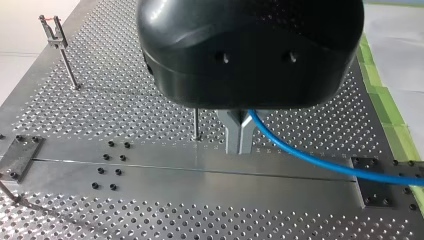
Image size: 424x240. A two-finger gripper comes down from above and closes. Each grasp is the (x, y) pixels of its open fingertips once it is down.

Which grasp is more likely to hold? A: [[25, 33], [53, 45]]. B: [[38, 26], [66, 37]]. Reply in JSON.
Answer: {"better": "B", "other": "misses"}

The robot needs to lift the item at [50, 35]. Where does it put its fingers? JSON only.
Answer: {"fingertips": [[40, 38], [62, 22]]}

